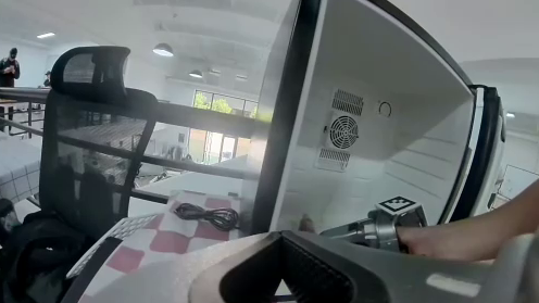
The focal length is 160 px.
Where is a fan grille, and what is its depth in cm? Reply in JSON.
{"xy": [345, 128], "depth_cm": 39.3}
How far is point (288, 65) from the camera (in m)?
0.142
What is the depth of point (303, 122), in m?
0.373
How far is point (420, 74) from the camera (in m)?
0.227
